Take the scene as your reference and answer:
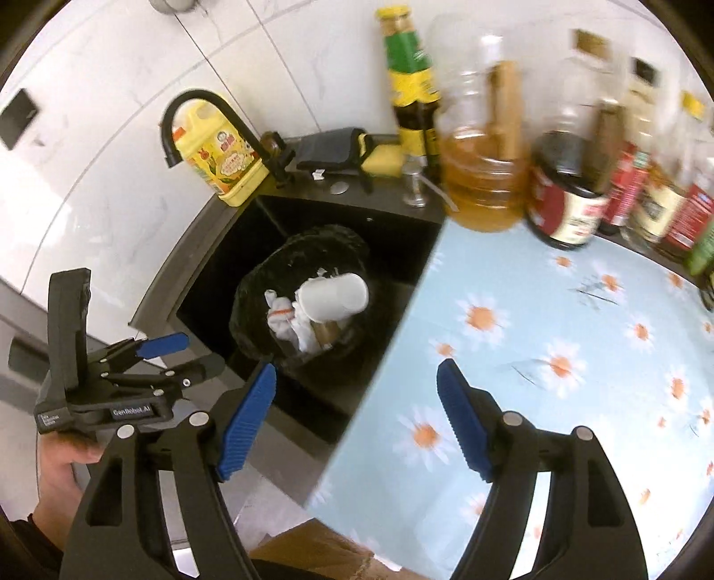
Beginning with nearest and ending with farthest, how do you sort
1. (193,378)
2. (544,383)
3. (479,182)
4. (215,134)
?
(193,378) < (544,383) < (479,182) < (215,134)

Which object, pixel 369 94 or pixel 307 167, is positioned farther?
pixel 307 167

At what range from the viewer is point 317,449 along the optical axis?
26.4cm

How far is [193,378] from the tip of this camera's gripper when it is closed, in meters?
0.12

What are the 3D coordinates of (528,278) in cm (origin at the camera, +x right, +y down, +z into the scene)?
(20.1, -2.0, 27.1)

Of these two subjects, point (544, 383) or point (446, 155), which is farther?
point (446, 155)

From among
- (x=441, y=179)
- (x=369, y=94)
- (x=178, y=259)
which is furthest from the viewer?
(x=178, y=259)

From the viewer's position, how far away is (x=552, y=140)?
199 millimetres

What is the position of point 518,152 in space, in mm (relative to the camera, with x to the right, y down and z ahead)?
(164, -143, 210)

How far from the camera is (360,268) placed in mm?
427

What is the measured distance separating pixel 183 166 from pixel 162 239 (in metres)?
0.16

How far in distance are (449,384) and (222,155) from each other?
550 mm

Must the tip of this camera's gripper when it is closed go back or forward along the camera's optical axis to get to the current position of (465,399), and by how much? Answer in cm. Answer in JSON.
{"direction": "back", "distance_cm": 4.4}

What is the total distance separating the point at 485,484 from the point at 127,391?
0.994 feet

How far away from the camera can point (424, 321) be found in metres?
0.29

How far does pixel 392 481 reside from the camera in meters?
0.22

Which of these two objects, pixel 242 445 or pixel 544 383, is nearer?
pixel 242 445

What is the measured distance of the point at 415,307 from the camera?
11.85 inches

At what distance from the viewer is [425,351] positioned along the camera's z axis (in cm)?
27.7

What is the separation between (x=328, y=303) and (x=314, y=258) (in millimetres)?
187

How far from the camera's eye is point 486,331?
0.26m

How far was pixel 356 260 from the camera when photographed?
17.24 inches

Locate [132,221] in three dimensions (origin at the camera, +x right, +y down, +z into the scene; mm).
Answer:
(-439, -147, 395)

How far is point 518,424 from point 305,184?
0.51 meters

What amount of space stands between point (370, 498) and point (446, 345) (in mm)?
180

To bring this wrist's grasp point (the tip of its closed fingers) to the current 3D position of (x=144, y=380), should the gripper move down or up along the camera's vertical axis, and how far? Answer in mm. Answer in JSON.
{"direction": "down", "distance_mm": 20}

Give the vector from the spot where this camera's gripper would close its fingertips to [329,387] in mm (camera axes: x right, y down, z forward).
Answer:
(-46, 130, 351)
